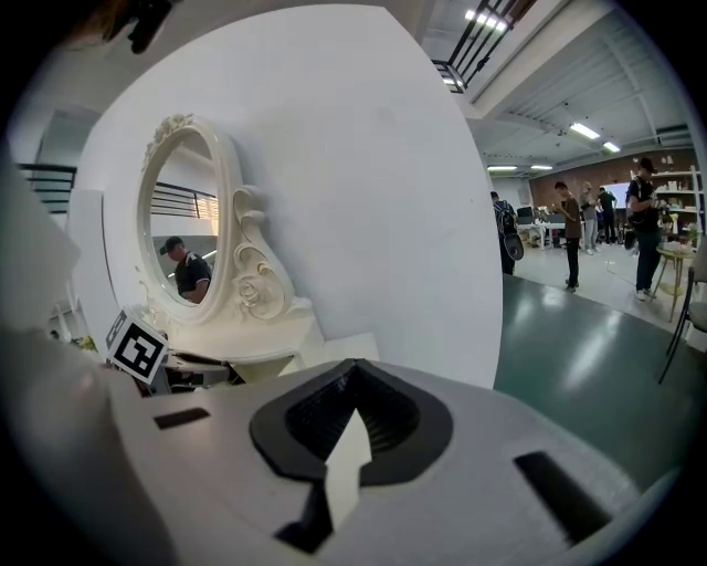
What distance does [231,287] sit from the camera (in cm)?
36.3

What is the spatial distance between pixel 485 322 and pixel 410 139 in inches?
21.85

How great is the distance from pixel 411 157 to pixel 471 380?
72.1cm

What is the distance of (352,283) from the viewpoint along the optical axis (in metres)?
0.409

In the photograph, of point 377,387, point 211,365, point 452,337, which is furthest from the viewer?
point 452,337

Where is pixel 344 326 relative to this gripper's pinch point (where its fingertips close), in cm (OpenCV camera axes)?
(-2.7, 7.6, 32.0)

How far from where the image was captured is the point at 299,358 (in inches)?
10.36

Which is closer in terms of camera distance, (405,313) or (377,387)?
(377,387)

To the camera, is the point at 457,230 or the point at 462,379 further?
the point at 462,379

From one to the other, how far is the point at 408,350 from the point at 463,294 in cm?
21.9

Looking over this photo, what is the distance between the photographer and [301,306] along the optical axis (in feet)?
1.211

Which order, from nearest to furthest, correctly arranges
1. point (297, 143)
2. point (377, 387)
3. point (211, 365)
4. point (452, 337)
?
point (377, 387) → point (211, 365) → point (297, 143) → point (452, 337)

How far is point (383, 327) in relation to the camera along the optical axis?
16.78 inches

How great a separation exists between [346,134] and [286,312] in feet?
1.516

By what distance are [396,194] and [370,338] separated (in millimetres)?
358

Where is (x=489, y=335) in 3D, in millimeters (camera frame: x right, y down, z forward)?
(422, 185, 433)

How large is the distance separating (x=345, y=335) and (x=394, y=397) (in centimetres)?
37.8

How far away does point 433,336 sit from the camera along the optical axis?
1.413 feet

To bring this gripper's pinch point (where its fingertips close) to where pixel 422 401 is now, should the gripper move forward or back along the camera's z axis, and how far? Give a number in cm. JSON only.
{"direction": "back", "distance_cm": 4.9}

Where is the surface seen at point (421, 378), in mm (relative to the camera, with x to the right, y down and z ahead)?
(34, 54, 78)

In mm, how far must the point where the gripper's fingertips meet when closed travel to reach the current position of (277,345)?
226

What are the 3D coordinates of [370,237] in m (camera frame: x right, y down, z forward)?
(0.032, -0.096, 0.390)

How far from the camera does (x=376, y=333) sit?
428 millimetres

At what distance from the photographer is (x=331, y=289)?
41.2 centimetres

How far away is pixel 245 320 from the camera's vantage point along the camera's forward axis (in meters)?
0.379

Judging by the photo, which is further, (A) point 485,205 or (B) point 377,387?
(A) point 485,205

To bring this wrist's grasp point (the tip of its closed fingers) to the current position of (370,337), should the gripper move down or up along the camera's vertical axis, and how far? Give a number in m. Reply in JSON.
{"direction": "down", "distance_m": 0.097}
